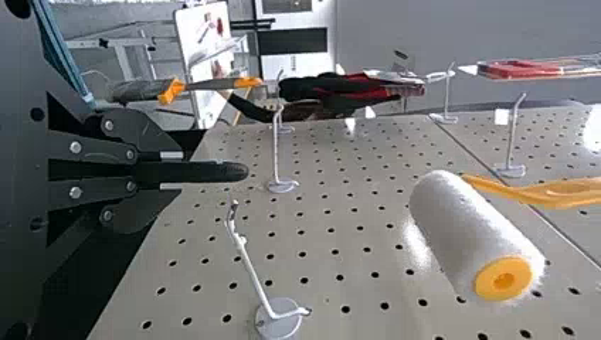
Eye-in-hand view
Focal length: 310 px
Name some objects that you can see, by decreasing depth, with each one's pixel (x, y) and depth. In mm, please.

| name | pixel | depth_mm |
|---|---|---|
| whiteboard | [203, 33] | 1599 |
| white metal hook | [444, 119] | 530 |
| red tool | [508, 68] | 478 |
| orange and gray tool | [163, 91] | 463 |
| white metal hook | [508, 169] | 377 |
| white metal hook | [278, 184] | 373 |
| white metal hook | [240, 242] | 188 |
| white paint roller | [481, 252] | 142 |

